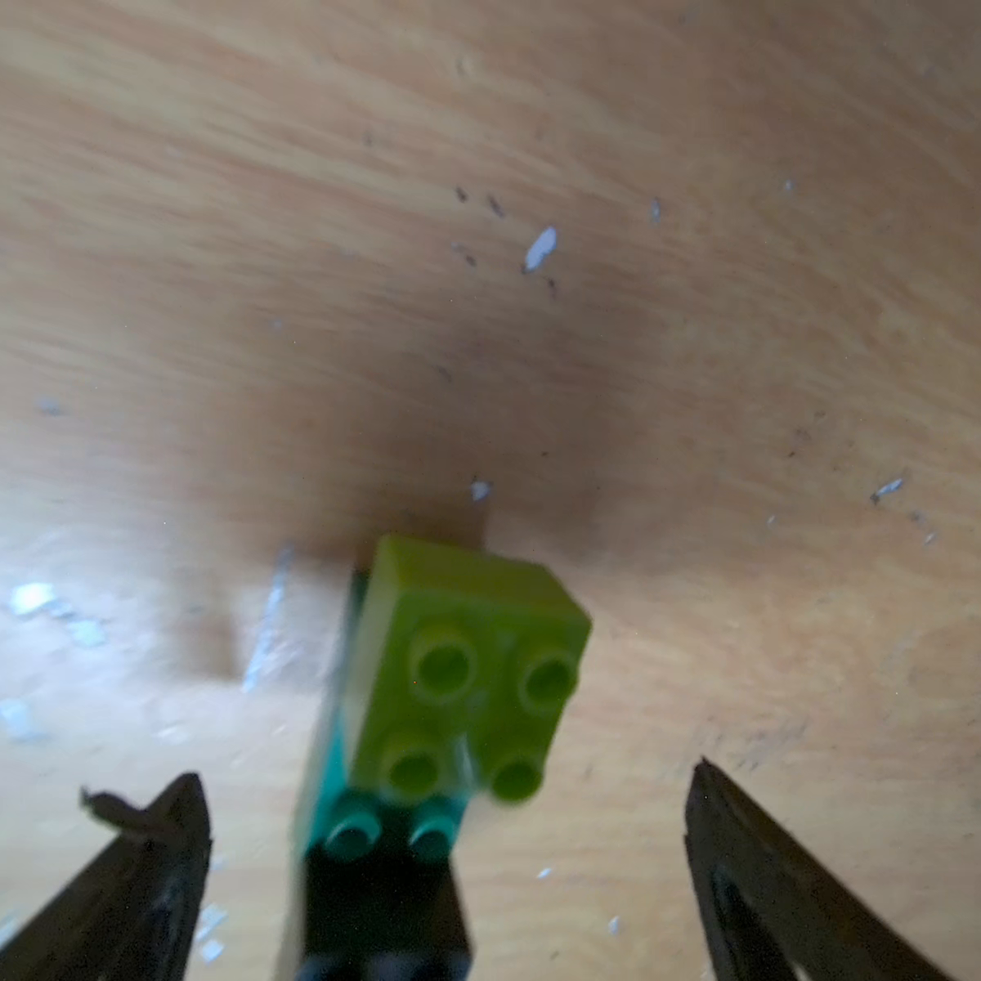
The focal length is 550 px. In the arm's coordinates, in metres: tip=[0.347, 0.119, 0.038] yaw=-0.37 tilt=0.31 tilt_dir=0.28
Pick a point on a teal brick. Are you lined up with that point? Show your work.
Teal brick: pixel (352, 830)
Going straight down, the gripper lands at: (406, 692)
Offset right in the image ~ -0.015 m
Offset up in the image ~ -0.012 m
Image right, in the arm's axes = (cos(yaw), sin(yaw)) = (cos(-0.37), sin(-0.37)) = (0.932, -0.362)
Image up, in the arm's axes = (-sin(yaw), cos(yaw)) = (0.362, 0.932)
Move = offset right * image right + offset up * image up = -0.015 * (0.932, -0.362) + (-0.012) * (0.362, 0.932) = (-0.018, -0.006) m
Target = tip + move = (0.347, 0.119) + (-0.018, -0.006) = (0.329, 0.113) m
Length of the move = sqrt((-0.018)**2 + (-0.006)**2) = 0.019 m
Lined up (within 0.02 m)? 0.019 < 0.02, so yes
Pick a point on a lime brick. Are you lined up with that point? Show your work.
Lime brick: pixel (468, 672)
Going straight down, the gripper lands at: (406, 692)
Offset right in the image ~ 0.001 m
Offset up in the image ~ 0.031 m
Image right, in the arm's axes = (cos(yaw), sin(yaw)) = (cos(-0.37), sin(-0.37)) = (0.932, -0.362)
Image up, in the arm's axes = (-sin(yaw), cos(yaw)) = (0.362, 0.932)
Move = offset right * image right + offset up * image up = 0.001 * (0.932, -0.362) + 0.031 * (0.362, 0.932) = (0.012, 0.029) m
Target = tip + move = (0.347, 0.119) + (0.012, 0.029) = (0.359, 0.148) m
Length of the move = sqrt(0.012**2 + 0.029**2) = 0.031 m
Lined up (within 0.02 m)? 0.031 >= 0.02, so no
